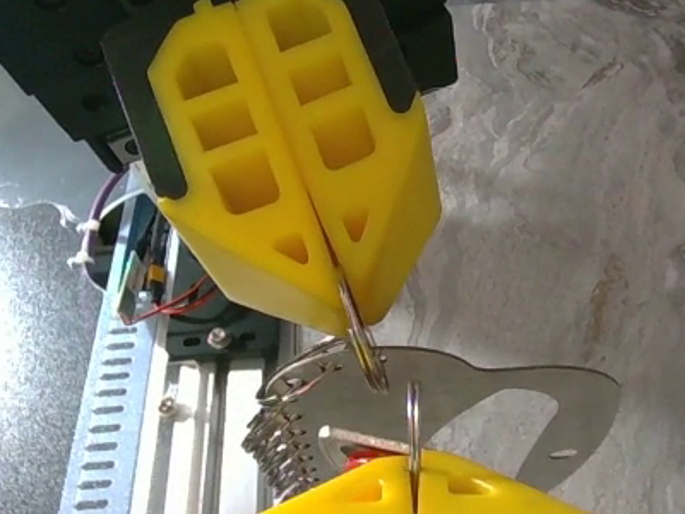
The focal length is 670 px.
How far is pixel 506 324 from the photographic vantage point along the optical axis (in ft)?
1.39

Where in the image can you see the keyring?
(362, 343)

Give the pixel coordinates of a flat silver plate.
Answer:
(543, 408)

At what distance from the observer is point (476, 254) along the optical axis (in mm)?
458

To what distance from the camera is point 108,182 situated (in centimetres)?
50.7

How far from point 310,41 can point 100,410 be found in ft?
1.16

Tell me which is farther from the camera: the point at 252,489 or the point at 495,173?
the point at 495,173

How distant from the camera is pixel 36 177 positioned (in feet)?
1.75

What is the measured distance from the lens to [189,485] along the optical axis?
386 mm

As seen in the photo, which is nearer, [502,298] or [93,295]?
[502,298]

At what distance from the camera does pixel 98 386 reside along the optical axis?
0.43m

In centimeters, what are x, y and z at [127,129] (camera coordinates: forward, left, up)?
(17.6, 5.5, 3.3)

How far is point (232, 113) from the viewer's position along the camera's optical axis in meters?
0.12

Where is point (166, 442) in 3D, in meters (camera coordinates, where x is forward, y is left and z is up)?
(0.401, 0.101, -0.108)

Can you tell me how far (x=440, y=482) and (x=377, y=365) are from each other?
43mm

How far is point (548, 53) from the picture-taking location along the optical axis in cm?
57.5

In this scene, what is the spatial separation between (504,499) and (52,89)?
131mm

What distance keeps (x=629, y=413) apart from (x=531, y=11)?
0.40 metres

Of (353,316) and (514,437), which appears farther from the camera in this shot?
(514,437)
